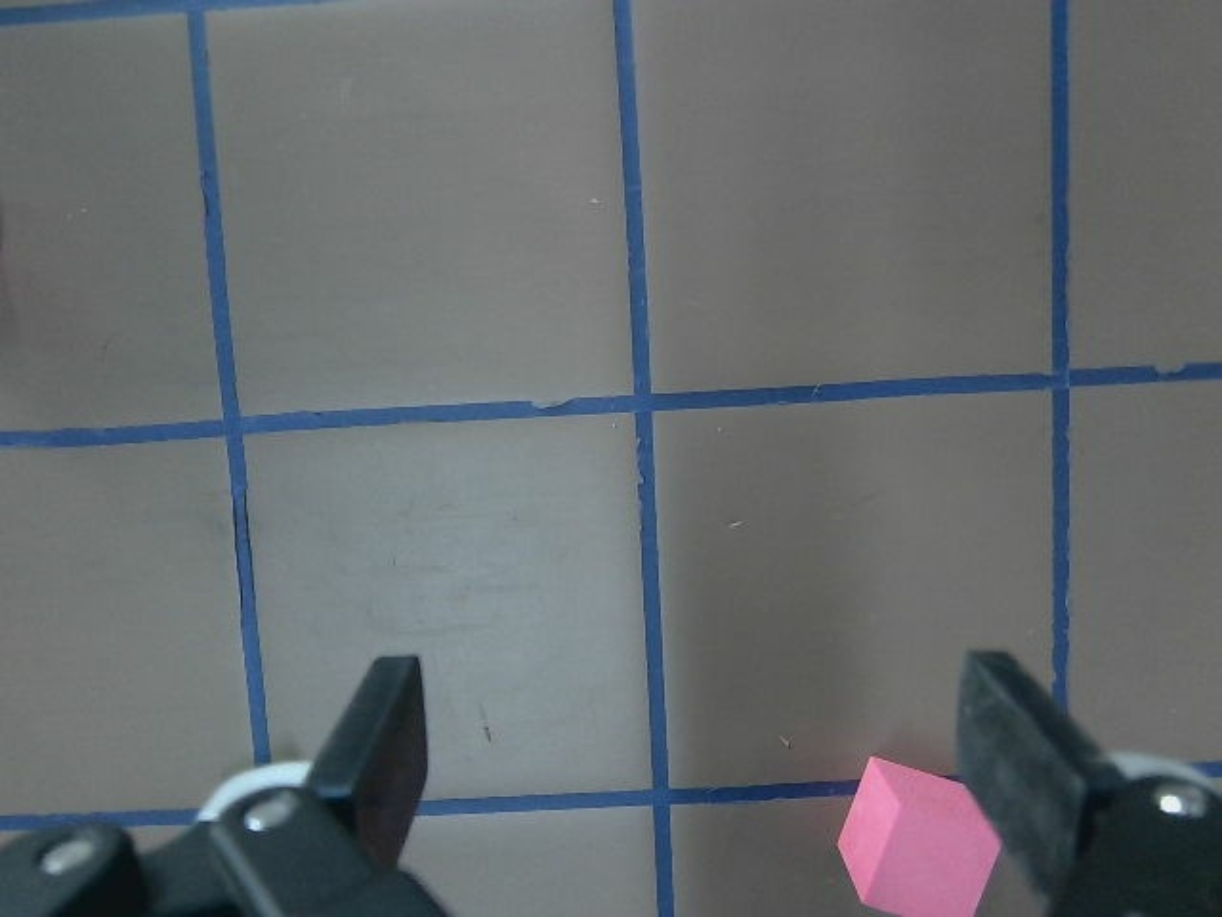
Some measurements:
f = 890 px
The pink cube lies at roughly 46 centimetres from the camera.
